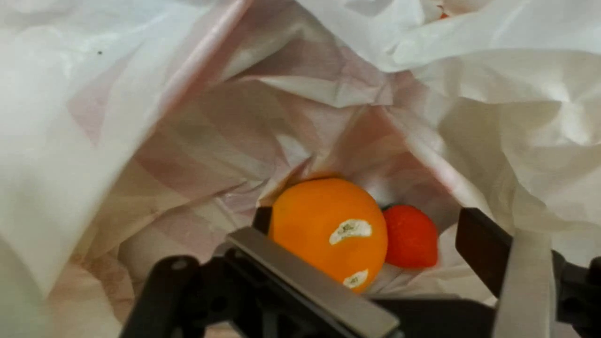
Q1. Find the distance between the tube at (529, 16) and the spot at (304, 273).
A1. No tube in view

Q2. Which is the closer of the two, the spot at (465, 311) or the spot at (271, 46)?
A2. The spot at (465, 311)

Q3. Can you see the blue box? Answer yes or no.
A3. No

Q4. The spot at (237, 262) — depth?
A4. 108 millimeters

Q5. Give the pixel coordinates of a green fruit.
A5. Not in this picture

